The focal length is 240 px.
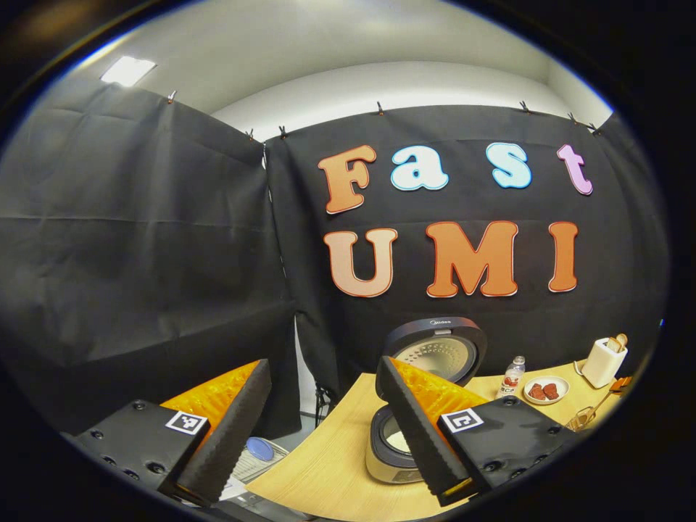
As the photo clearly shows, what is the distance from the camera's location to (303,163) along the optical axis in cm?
101.8

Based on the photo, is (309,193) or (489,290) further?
(309,193)

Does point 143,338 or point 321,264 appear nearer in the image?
point 143,338

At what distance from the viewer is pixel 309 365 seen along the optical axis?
111.6 centimetres

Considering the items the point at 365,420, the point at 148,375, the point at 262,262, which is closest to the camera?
the point at 148,375

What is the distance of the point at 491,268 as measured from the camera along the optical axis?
0.75 meters

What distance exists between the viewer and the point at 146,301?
0.44m

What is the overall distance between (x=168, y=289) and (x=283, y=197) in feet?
2.41

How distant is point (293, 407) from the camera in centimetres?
106.1

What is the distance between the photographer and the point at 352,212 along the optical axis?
3.127 ft

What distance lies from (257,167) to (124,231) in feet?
2.53

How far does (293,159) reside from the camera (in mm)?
1045

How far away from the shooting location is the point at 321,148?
98.3 centimetres

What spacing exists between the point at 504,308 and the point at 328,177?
3.182ft

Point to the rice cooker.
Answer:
(388, 449)

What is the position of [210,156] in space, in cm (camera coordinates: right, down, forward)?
(-53.6, -48.2, 72.0)

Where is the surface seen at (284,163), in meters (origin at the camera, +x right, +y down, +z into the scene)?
(-0.315, -0.576, 1.067)

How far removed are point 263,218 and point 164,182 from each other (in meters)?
0.51
